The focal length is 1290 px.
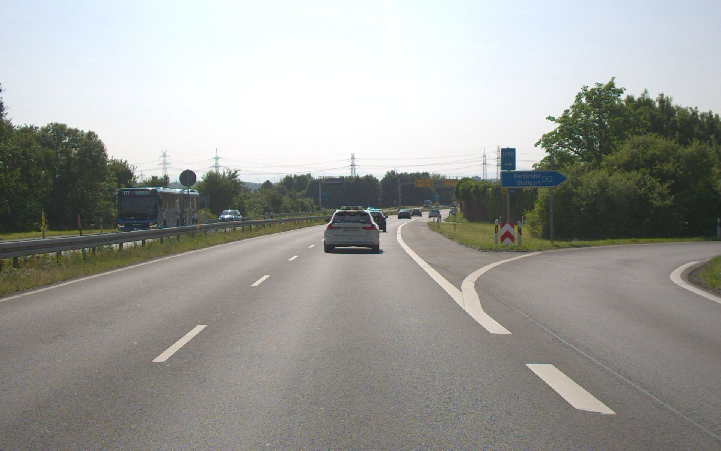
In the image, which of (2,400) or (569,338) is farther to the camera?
(569,338)

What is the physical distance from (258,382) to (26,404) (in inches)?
80.7

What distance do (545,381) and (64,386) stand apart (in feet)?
13.7

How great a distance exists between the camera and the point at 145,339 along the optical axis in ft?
48.0

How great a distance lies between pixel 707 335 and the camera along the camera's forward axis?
52.8 ft

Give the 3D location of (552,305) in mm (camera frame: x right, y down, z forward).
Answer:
(3050, 1324, 20237)

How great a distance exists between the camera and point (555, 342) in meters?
14.7

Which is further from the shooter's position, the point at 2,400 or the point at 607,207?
the point at 607,207

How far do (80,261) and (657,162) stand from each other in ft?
136

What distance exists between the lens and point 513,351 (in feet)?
45.1

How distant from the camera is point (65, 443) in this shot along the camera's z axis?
8.22 meters

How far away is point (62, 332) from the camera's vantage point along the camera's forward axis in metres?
15.4

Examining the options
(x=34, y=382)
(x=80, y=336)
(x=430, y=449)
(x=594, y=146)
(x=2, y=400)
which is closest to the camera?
(x=430, y=449)

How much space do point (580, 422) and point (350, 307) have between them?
409 inches

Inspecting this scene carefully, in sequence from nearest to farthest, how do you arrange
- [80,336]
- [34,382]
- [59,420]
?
[59,420] < [34,382] < [80,336]

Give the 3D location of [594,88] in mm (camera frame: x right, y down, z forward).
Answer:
(13899, -7760, 75681)

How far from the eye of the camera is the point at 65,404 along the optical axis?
389 inches

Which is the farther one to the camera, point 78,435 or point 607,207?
point 607,207

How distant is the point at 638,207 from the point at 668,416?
5479cm

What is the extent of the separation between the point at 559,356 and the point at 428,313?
5.46m

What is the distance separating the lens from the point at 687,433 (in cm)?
865

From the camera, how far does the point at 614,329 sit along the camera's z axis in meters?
16.5

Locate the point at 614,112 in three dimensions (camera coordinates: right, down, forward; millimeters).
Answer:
(14702, -6137, 73701)
